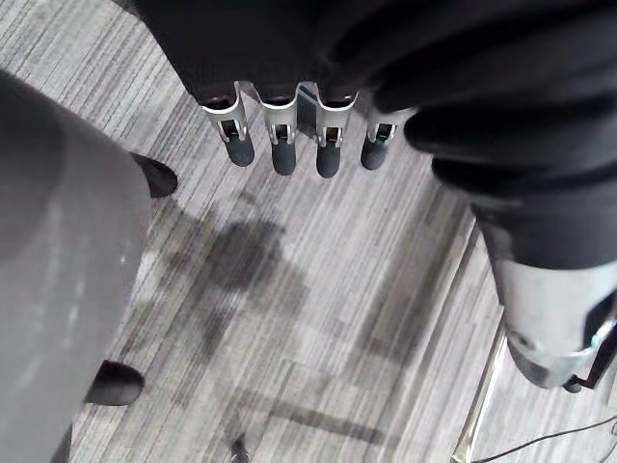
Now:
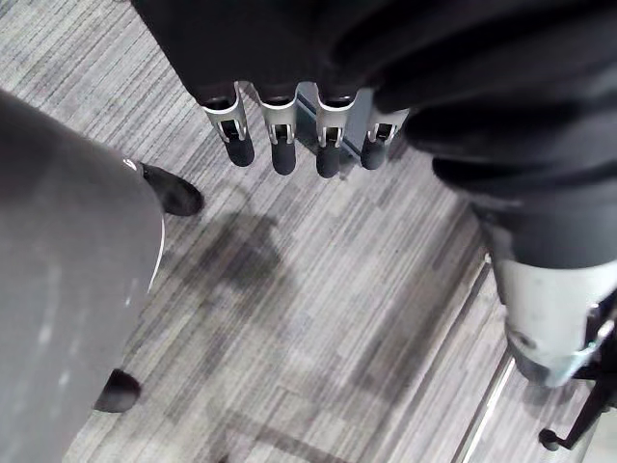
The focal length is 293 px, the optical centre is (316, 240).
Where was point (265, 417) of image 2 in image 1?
[276, 391]
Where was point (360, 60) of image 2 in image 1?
on the gripper
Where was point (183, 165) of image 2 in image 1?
[151, 146]
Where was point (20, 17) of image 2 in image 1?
out of view
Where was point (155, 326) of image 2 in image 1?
[149, 314]
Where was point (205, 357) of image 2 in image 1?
[205, 339]
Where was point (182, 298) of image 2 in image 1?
[172, 282]
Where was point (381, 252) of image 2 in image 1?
[369, 214]
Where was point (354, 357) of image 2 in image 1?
[357, 322]
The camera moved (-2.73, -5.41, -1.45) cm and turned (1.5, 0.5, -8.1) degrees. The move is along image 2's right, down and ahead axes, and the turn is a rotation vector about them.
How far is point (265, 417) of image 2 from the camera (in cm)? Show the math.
In image 1: (276, 391)
Lens distortion: small
Corrected for the turn = (276, 391) rotated by (-1.5, -0.5, 8.1) degrees = (251, 394)
Disparity in y = 394 - 417 = -23 px
Pixels from centre = 394 - 240 = 154 px
Depth = (focal length · move down - pixels from centre · move ahead) / disparity = (293 · (-5.41) - 154 · (-1.45)) / (-23) = (-1585.13 - (-223.3)) / (-23) = -1361.83 / (-23) = 59.2 cm
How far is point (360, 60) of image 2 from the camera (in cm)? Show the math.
In image 1: it moves with the camera, so can't triangulate
Estimated depth ≈ 6.7 cm
